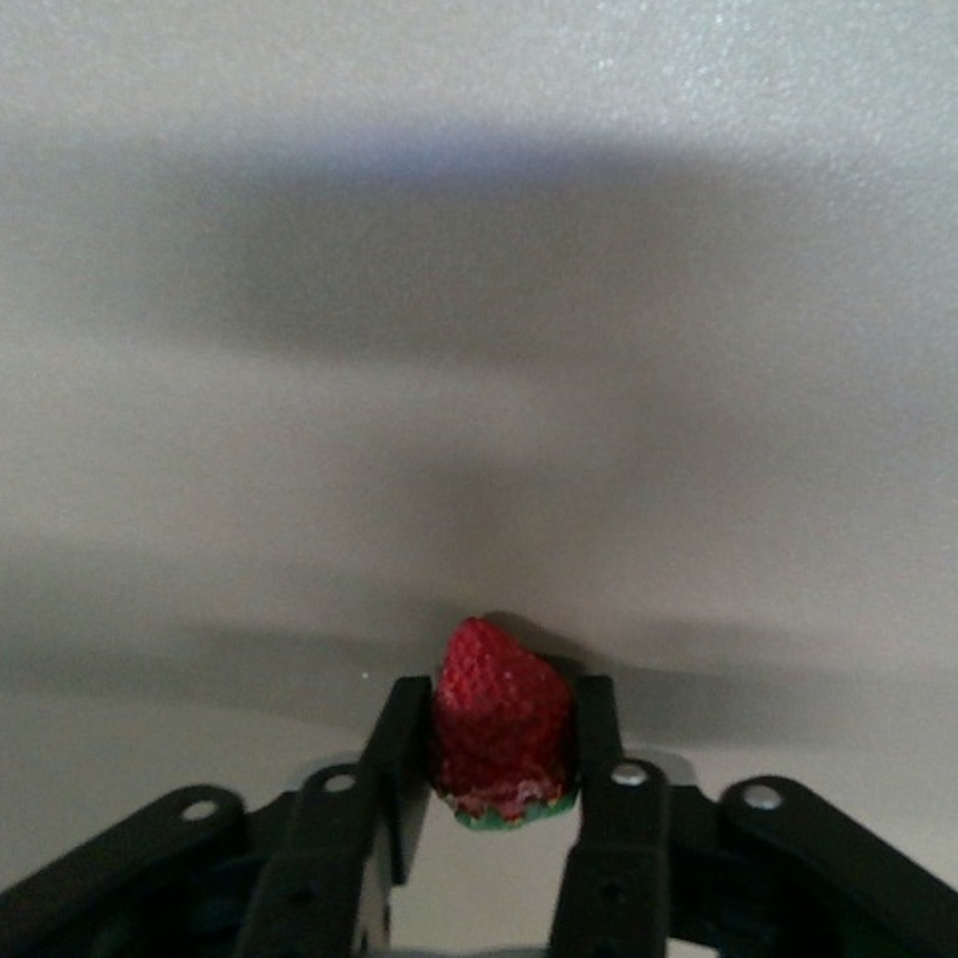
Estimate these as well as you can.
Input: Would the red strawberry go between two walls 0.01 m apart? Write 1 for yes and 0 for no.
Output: 0
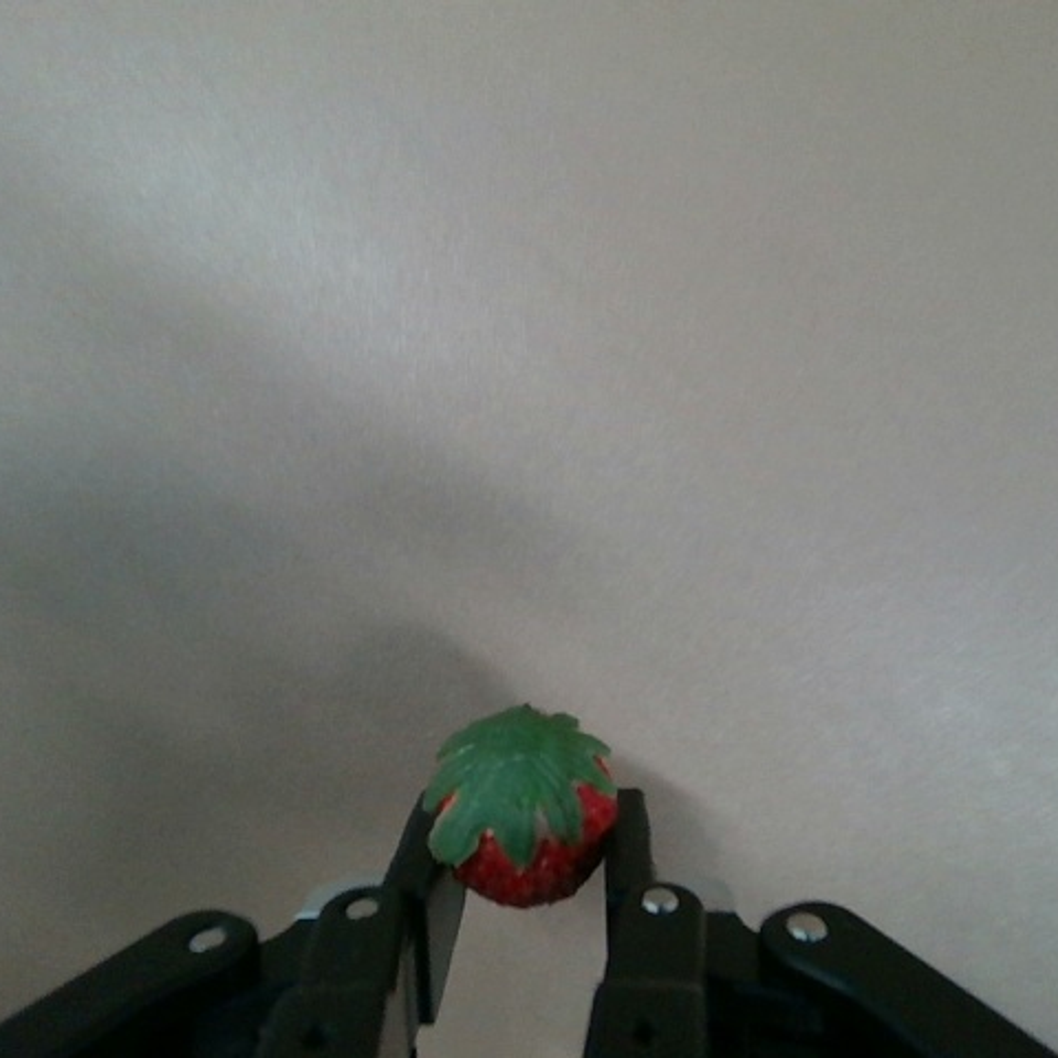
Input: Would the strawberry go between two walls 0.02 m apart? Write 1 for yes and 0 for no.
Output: 0
